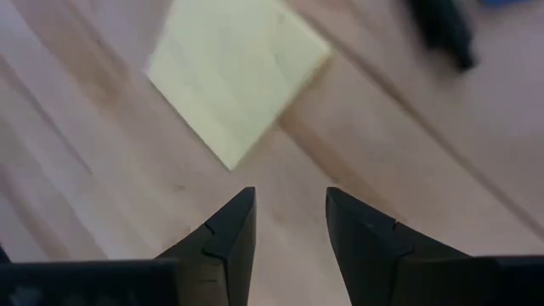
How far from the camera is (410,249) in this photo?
0.061m

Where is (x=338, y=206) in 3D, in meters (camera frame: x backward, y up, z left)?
(-0.090, -0.018, -0.022)

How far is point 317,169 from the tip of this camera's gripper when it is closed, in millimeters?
28

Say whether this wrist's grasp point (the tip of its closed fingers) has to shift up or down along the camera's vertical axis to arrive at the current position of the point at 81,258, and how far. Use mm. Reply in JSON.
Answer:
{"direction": "down", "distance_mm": 74}

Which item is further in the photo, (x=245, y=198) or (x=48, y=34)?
(x=48, y=34)

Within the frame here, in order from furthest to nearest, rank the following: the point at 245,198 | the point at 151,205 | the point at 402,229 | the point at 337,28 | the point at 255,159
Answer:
the point at 151,205
the point at 255,159
the point at 337,28
the point at 245,198
the point at 402,229

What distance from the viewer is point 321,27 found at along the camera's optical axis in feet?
0.399

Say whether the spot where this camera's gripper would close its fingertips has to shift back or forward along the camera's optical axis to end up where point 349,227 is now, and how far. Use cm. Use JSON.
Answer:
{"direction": "back", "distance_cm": 2.6}

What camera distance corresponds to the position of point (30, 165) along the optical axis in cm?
24.5

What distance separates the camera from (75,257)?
0.240 m

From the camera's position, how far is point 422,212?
0.114 meters

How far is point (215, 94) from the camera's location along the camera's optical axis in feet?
0.496

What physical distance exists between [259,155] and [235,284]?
0.083m

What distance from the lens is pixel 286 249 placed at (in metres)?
0.146

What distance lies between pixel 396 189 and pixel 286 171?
51mm

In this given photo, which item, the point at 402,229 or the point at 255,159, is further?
the point at 255,159

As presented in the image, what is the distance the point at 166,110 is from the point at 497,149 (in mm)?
164

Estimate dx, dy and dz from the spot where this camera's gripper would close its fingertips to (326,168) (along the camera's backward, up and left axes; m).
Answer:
(-0.021, 0.011, -0.016)

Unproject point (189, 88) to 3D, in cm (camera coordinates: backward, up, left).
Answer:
(-15.8, 3.6, 4.6)

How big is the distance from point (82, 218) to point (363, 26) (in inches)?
9.75

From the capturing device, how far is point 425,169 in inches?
4.41

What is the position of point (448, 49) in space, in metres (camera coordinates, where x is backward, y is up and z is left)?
(-0.101, 0.038, -0.065)

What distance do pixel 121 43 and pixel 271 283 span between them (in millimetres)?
173

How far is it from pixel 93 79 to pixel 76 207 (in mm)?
109

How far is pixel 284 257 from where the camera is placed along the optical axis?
0.483 feet

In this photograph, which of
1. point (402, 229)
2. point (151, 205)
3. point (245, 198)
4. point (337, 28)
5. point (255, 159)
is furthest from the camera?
point (151, 205)

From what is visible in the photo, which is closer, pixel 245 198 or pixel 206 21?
pixel 245 198
